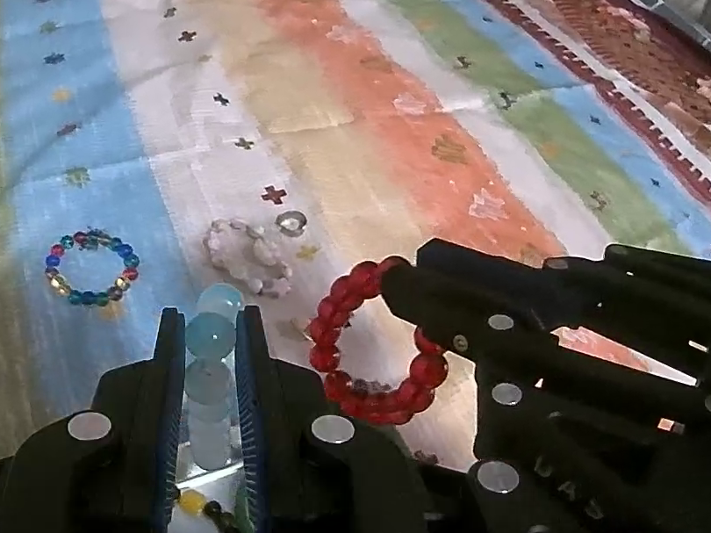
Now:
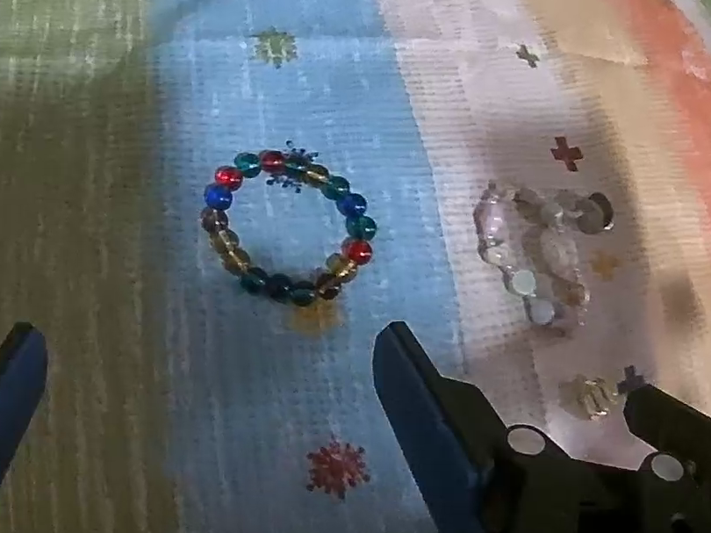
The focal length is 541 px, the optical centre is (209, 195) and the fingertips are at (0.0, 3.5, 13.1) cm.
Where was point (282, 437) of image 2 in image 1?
[100, 371]
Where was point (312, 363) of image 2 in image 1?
[113, 333]
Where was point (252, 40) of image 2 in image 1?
[64, 176]
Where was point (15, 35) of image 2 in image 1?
out of view
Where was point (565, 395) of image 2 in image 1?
[282, 330]
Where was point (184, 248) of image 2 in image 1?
[37, 290]
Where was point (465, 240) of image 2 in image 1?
[199, 256]
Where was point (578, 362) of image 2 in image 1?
[287, 310]
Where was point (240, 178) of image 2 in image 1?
[64, 249]
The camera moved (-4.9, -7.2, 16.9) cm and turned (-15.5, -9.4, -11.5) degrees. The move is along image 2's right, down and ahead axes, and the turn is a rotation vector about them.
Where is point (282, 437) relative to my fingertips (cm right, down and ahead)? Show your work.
Same point in image 1: (100, 371)
Lens distortion: significant, but it mostly cancels in the depth
With the camera's turn undone = (100, 371) rotated by (15.5, 9.4, 11.5) degrees = (176, 203)
Parallax in y = 203 - 437 = -234 px
Pixels from centre = 203 - 195 = 8 px
Depth = (focal length * move down - pixels from centre * move ahead) / parallax = (541 * (-7.2) - 8 * 16.9) / (-234) = (-3895.2 - 135.2) / (-234) = -4030.4 / (-234) = 17.2 cm
Right of the camera: about 2.5 cm
Down from the camera: about 8.4 cm
From the fingertips = (right, down, depth) - fingertips = (2.5, 8.4, 17.2) - (0.0, 3.5, 13.1) = (2.5, 4.9, 4.1) cm
Between the fingers? no
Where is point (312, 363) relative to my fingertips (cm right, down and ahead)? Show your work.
Same point in image 1: (113, 333)
Lens distortion: small
With the camera's turn undone = (113, 333) rotated by (15.5, 9.4, 11.5) degrees = (194, 171)
Parallax in y = 171 - 363 = -192 px
Pixels from centre = 171 - 195 = -24 px
Depth = (focal length * move down - pixels from centre * move ahead) / parallax = (541 * (-7.2) - (-24) * 16.9) / (-192) = (-3895.2 - (-405.6)) / (-192) = -3489.6 / (-192) = 18.2 cm
Right of the camera: about 3.7 cm
Down from the camera: about 5.9 cm
From the fingertips = (right, down, depth) - fingertips = (3.7, 5.9, 18.2) - (0.0, 3.5, 13.1) = (3.7, 2.4, 5.1) cm
Between the fingers? no
